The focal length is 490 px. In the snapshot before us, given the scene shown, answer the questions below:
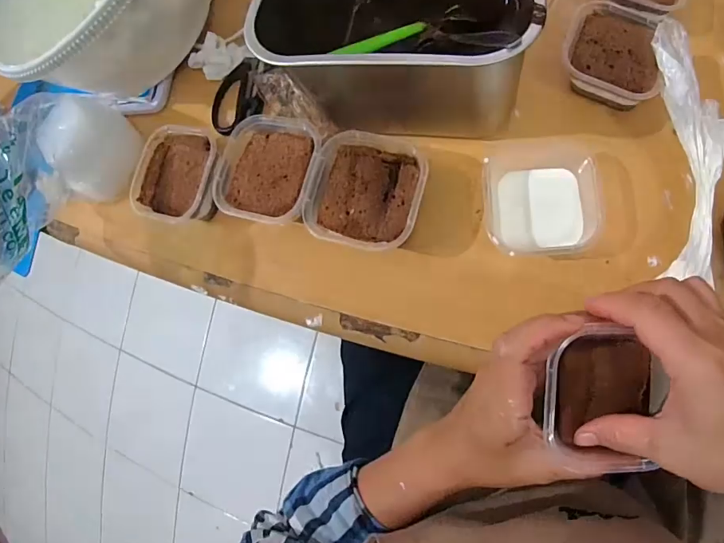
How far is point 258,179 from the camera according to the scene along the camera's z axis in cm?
35.5

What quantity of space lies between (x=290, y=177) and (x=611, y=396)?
0.256 m

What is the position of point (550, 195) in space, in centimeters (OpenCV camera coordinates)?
(13.3, -5.4, 32.6)

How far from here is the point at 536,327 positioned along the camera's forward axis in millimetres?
216

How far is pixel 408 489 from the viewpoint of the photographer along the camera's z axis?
0.952 ft

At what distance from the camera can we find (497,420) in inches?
9.28

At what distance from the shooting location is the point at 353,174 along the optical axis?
1.097 feet

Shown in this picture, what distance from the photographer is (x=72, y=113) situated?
372 millimetres

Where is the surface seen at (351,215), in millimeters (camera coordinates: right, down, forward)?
(-7, -38, 331)

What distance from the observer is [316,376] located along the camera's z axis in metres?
1.143

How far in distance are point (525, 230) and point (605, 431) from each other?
16.0 cm

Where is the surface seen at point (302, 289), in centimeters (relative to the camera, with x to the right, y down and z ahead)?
(-4.5, 1.4, 37.0)

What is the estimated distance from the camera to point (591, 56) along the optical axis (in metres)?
0.299

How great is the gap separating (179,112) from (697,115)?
43.7 cm

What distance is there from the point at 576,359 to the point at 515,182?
14.4 centimetres

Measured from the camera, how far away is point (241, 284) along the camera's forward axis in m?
0.387
